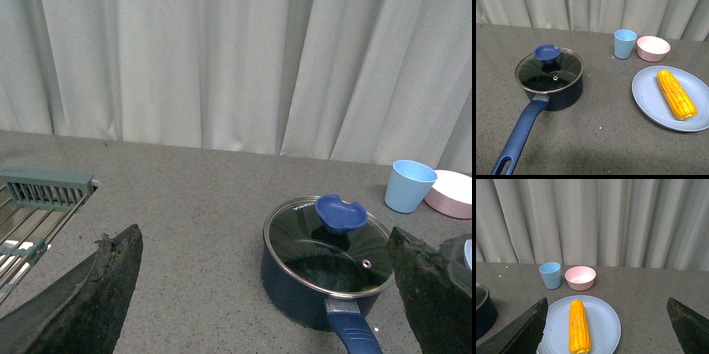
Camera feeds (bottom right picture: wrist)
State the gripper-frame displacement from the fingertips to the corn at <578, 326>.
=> Reaching the corn at <578, 326> means the fingers travel 42 millimetres to the left, 231 millimetres down and 158 millimetres forward.
